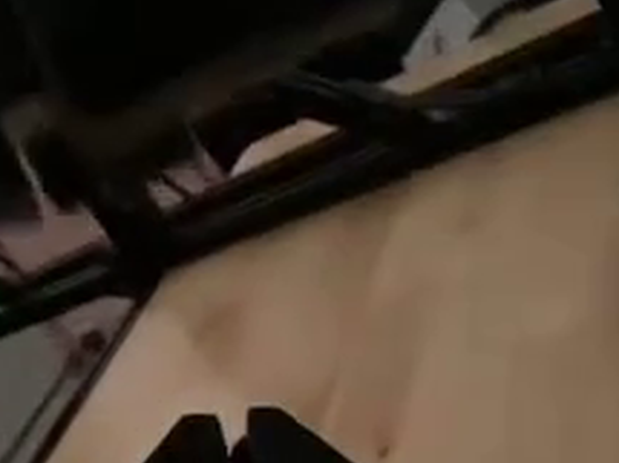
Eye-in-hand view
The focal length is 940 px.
pixel (367, 127) vs pixel (436, 326) farther ... Pixel (367, 127)
more distant: pixel (263, 332) or pixel (444, 389) ... Pixel (263, 332)
pixel (459, 139) depth from viewpoint ... 23.4 inches
pixel (583, 326) observed depth ... 15.5 inches
pixel (116, 369) distance to camera ... 24.1 inches
